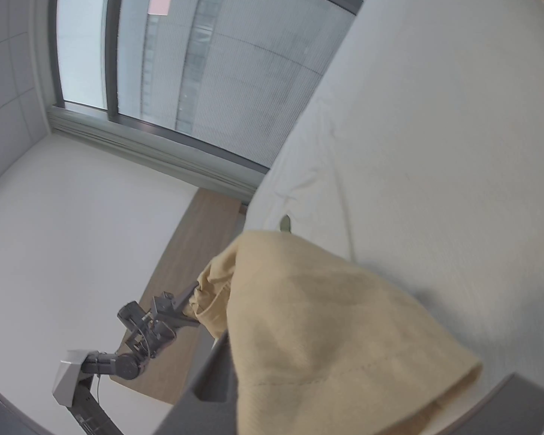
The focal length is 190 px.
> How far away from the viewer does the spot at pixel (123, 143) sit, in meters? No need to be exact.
approximately 1.40 meters
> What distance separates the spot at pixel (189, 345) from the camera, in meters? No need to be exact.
approximately 0.87 meters
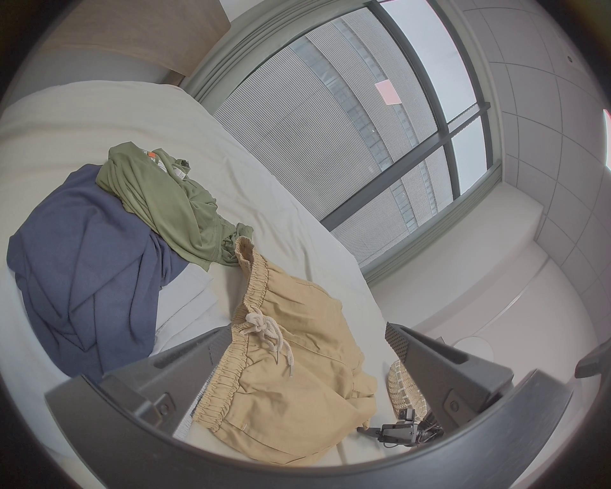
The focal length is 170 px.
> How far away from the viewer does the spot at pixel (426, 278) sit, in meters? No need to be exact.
approximately 1.71 meters
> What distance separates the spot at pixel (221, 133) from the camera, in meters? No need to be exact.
approximately 0.70 meters
